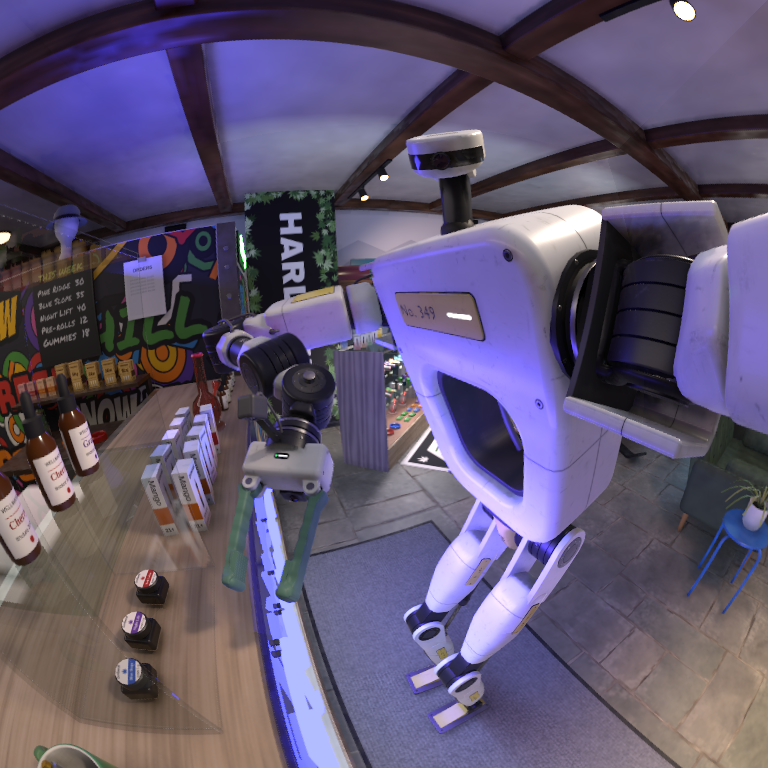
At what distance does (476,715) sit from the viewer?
747 mm

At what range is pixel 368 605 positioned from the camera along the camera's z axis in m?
1.35

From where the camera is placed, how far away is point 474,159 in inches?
12.77

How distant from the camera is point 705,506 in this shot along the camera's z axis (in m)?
1.14

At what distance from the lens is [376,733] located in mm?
710

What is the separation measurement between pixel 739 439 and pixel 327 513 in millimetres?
3296

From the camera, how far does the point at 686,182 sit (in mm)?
1442

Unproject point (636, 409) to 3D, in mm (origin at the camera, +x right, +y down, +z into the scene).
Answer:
(278, 28, 290)

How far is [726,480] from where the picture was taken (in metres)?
1.02

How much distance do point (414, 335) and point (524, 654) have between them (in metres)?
1.41

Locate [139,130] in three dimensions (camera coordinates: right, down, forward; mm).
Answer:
(-1335, -1384, 1068)

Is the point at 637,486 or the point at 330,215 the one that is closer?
the point at 637,486

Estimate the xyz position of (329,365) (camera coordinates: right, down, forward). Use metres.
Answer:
(-0.563, -0.191, 3.386)

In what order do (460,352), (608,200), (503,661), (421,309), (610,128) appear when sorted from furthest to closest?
(608,200) > (610,128) > (503,661) > (421,309) > (460,352)

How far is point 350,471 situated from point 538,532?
230.4cm

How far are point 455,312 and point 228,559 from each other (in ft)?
1.22

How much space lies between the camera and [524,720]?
679mm

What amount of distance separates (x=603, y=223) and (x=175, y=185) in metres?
3.02

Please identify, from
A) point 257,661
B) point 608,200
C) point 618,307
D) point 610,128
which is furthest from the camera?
point 608,200

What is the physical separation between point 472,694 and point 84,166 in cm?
315.2

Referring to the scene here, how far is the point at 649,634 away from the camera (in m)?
0.85

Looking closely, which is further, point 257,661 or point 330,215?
point 330,215

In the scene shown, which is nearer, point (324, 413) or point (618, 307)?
point (618, 307)
